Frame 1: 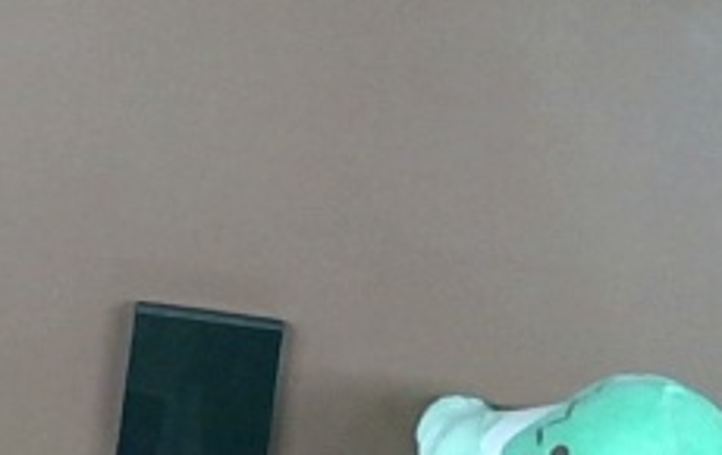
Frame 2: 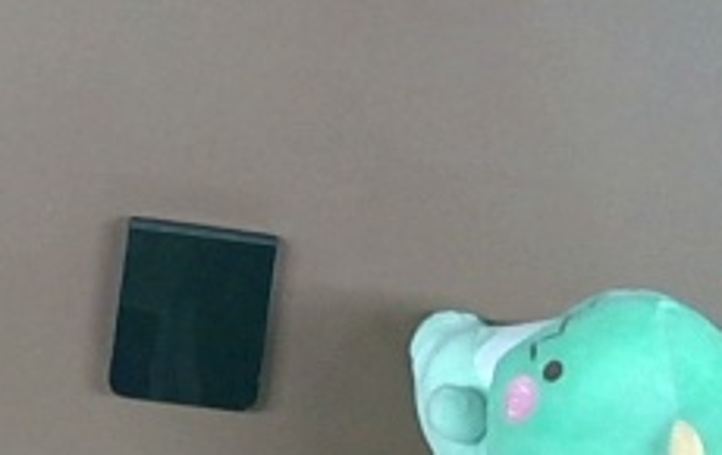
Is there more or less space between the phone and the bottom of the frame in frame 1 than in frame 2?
less
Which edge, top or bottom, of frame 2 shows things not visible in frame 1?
bottom
